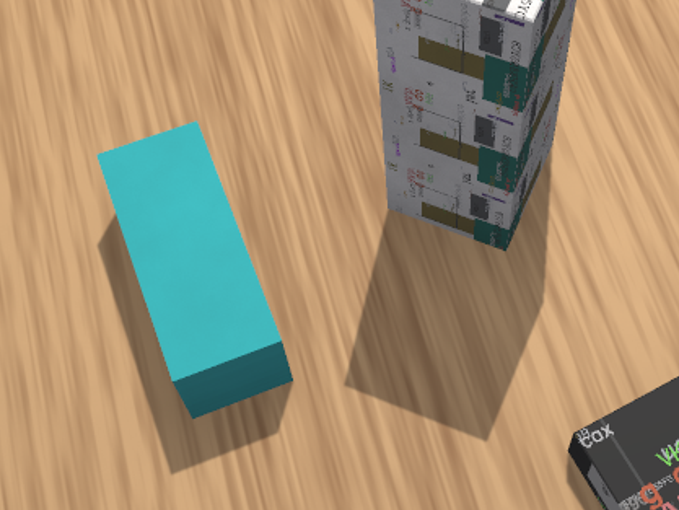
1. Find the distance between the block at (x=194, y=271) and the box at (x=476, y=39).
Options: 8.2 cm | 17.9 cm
17.9 cm
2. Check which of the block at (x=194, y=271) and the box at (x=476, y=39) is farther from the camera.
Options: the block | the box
the block
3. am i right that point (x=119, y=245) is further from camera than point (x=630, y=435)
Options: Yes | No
Yes
